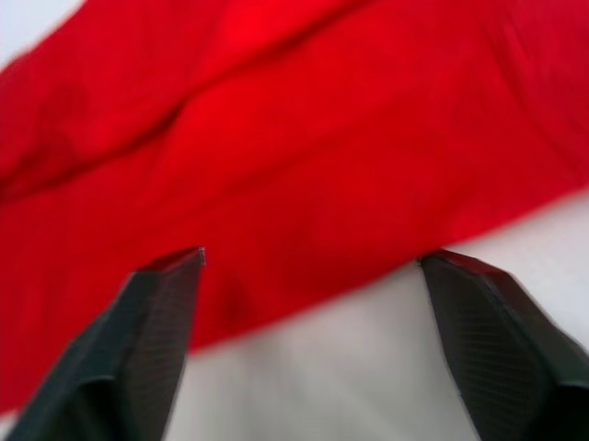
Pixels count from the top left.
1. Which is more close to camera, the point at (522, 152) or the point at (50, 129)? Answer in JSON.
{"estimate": "point at (522, 152)"}
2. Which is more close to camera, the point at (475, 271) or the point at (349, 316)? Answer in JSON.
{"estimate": "point at (475, 271)"}
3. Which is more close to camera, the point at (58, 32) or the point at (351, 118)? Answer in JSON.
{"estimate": "point at (351, 118)"}
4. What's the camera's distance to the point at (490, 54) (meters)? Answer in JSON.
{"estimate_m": 0.099}
